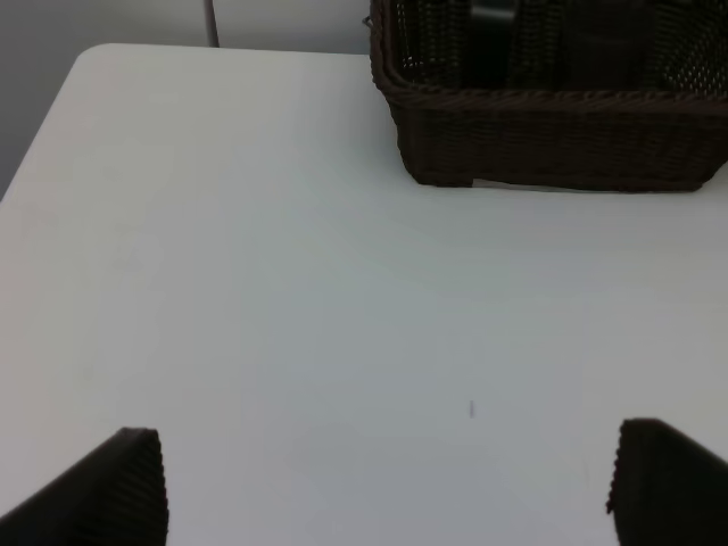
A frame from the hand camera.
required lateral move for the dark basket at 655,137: right
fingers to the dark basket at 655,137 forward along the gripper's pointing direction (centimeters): 37.8
